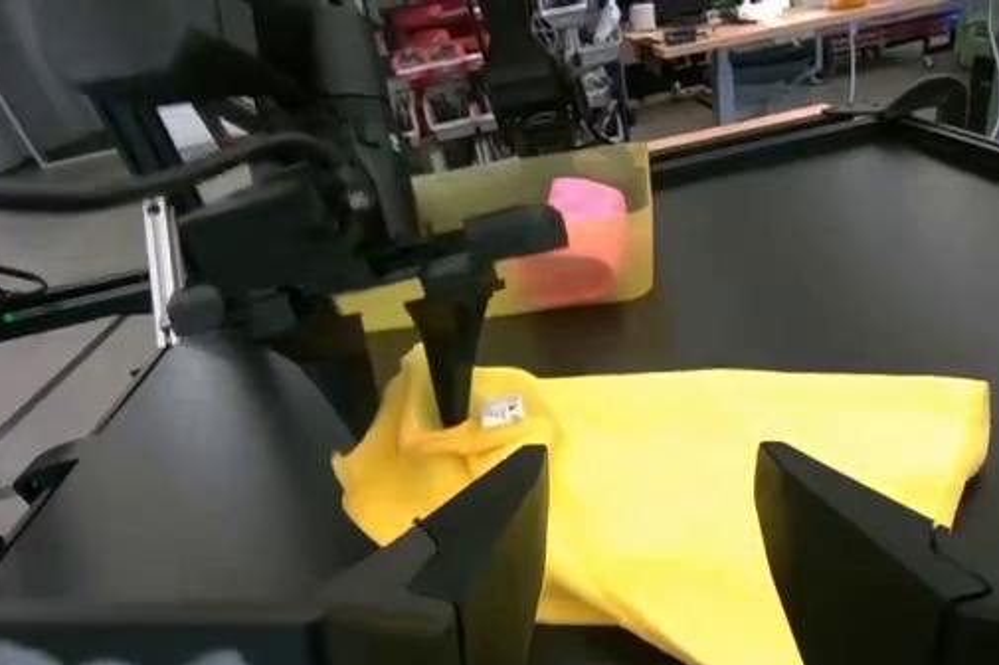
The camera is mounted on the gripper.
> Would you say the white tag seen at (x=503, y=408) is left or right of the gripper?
left
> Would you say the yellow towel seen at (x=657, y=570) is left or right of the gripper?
right
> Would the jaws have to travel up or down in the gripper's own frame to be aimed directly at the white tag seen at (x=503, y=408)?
down
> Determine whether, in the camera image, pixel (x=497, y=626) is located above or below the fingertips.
below
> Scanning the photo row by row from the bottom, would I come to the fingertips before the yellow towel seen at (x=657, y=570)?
no
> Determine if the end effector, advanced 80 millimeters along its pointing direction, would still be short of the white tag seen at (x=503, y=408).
yes
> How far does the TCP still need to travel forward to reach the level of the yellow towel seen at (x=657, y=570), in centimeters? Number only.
11
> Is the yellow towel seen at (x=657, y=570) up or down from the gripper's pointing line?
down
